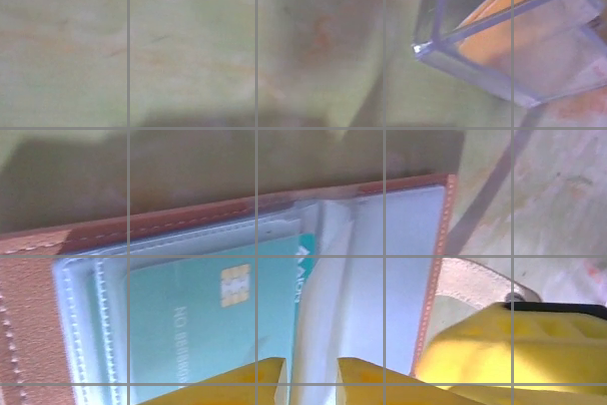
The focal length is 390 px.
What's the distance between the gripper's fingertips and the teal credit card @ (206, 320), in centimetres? 2.8 cm
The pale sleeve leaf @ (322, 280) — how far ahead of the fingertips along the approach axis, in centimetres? 3.6 cm
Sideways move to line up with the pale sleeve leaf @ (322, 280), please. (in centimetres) Right: 0.3 cm
